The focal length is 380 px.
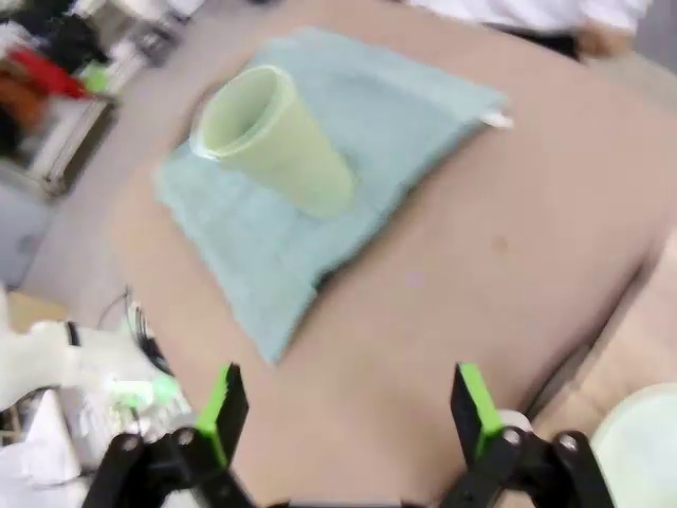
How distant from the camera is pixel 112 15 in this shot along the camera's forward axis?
2.43 meters

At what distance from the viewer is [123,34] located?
2.64 meters

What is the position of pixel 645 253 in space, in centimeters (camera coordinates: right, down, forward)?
(26.1, -0.9, 25.3)

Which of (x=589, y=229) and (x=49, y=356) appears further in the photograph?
(x=49, y=356)

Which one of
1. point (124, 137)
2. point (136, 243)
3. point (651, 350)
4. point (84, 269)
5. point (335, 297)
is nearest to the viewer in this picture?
point (651, 350)

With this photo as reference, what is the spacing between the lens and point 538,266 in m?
0.30

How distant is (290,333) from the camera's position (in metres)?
0.38

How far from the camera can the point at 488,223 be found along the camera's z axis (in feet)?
1.07

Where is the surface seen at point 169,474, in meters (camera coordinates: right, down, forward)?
(-0.046, 0.057, 0.085)

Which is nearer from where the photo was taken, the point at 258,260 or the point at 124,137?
the point at 258,260

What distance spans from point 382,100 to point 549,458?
41.4 cm

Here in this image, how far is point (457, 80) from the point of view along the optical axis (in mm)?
383

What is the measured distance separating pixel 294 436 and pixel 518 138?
36.7 centimetres

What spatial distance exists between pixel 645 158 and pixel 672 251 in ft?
0.32

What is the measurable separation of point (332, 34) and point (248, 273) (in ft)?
1.23

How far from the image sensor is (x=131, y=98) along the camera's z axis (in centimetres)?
282.1

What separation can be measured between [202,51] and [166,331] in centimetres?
277.8

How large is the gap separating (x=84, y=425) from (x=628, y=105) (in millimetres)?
1152

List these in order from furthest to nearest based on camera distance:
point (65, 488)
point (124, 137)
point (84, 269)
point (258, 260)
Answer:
1. point (124, 137)
2. point (84, 269)
3. point (65, 488)
4. point (258, 260)

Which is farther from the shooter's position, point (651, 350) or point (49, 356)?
point (49, 356)

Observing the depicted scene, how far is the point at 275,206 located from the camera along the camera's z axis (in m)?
0.44

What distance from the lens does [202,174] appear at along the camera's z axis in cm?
52.3

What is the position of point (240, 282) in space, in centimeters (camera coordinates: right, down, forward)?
(-11.1, 2.1, 41.6)
